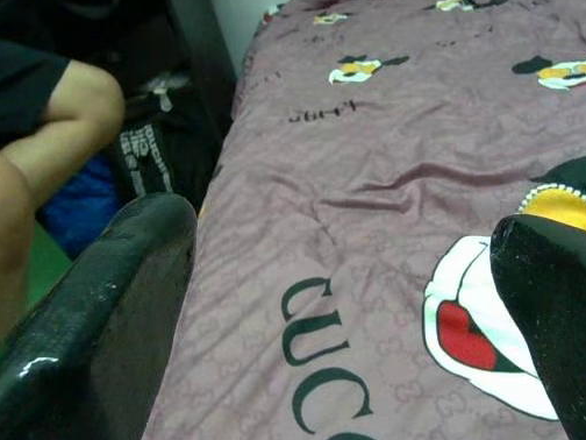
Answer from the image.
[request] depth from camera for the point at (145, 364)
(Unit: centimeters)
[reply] I'd estimate 7.5 centimeters.
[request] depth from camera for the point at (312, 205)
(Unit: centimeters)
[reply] I'd estimate 47.0 centimeters.
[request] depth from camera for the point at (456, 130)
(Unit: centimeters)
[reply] I'd estimate 51.2 centimeters.
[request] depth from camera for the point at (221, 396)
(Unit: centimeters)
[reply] I'd estimate 30.2 centimeters.
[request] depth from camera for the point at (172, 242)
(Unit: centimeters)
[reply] I'd estimate 8.5 centimeters.
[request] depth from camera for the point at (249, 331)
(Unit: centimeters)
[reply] I'd estimate 34.2 centimeters.
